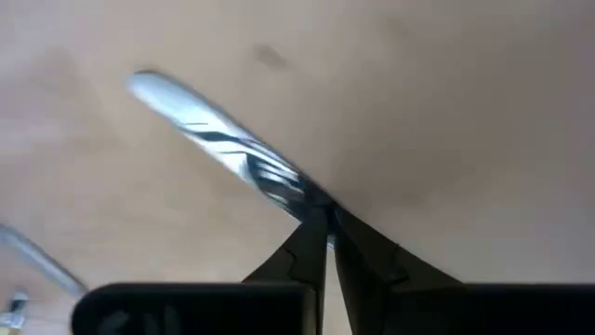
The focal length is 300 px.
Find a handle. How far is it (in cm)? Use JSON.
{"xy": [299, 197], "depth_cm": 11.3}
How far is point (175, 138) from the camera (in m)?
0.13
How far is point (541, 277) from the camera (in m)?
0.09
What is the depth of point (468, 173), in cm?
8.8
